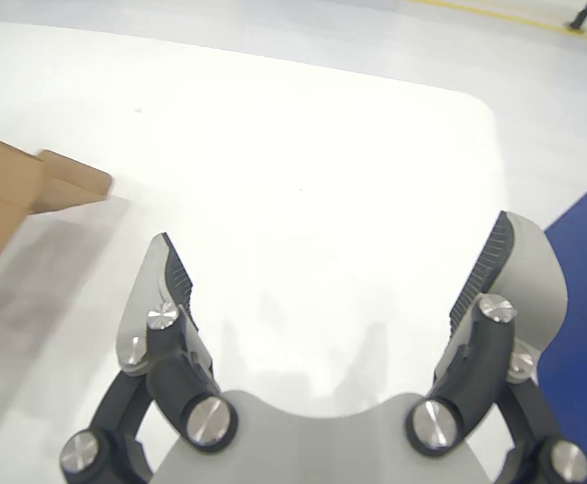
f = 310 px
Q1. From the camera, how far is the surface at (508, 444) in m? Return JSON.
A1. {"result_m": 0.204}

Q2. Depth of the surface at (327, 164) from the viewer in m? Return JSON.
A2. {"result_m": 0.351}

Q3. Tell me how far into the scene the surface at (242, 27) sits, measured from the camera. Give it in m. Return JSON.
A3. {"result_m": 2.089}

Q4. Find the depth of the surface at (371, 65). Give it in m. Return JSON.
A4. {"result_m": 1.792}

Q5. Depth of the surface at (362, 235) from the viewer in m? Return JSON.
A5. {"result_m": 0.299}

